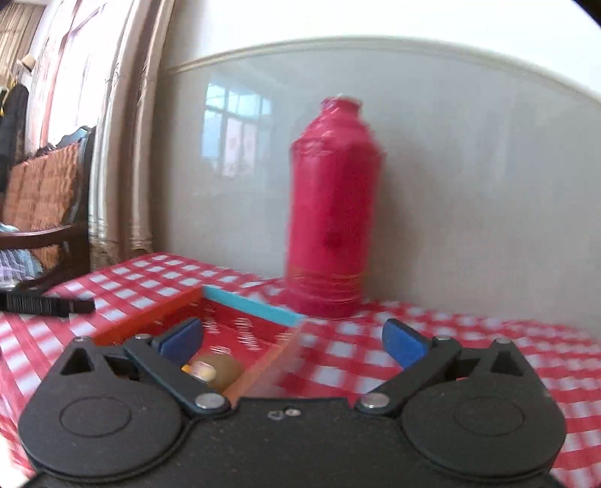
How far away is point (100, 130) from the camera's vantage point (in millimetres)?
593

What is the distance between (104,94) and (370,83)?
71.1cm

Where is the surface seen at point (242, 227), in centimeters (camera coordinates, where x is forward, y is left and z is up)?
(65.5, 12.2, 6.5)

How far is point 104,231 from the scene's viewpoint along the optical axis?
2.107ft

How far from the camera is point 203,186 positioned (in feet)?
2.220

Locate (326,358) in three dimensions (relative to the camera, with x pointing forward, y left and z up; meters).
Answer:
(0.352, -0.044, -0.137)

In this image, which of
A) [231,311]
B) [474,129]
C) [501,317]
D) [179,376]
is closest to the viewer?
[179,376]

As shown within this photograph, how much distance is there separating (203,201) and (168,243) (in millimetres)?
188

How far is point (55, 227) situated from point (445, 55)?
114.3 centimetres

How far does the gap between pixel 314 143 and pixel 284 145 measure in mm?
196

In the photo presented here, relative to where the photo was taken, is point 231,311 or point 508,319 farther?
point 508,319

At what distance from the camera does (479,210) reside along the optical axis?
1.480 ft

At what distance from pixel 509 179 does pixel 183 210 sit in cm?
78.2

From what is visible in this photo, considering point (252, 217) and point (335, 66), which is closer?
point (335, 66)

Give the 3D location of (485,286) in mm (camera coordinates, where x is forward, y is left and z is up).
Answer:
(471, -391, -66)

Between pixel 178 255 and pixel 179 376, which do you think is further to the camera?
pixel 178 255

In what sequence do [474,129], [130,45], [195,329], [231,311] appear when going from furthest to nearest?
[130,45], [474,129], [231,311], [195,329]

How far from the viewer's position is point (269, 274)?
652 millimetres

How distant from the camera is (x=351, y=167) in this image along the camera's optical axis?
383 mm

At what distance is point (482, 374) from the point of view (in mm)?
60

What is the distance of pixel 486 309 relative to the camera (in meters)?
0.476

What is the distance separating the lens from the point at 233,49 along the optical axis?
1.852 feet

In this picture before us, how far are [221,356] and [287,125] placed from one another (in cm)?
48.6
